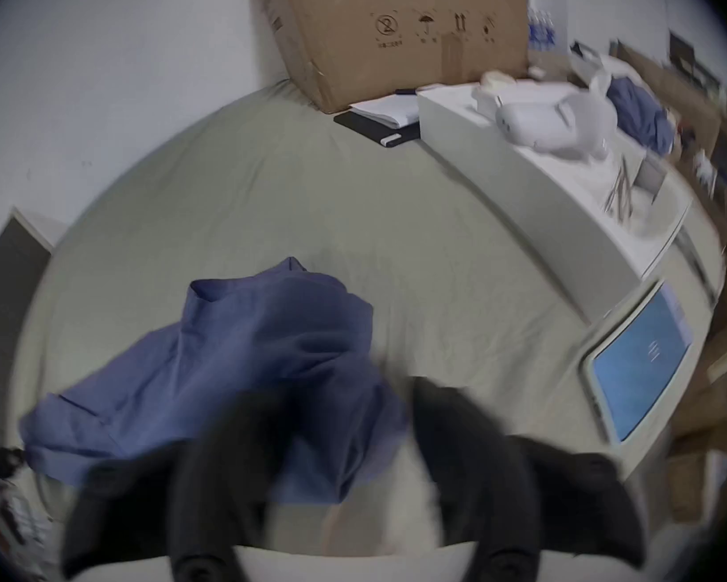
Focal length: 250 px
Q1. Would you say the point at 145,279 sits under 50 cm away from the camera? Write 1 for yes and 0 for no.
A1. 1

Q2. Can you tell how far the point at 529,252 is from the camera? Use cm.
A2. 17.5 cm

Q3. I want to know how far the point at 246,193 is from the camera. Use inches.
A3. 11.0 in

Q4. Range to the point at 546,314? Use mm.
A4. 150 mm

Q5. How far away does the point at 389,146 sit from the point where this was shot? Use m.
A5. 0.274 m

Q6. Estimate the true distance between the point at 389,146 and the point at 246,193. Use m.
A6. 0.189 m

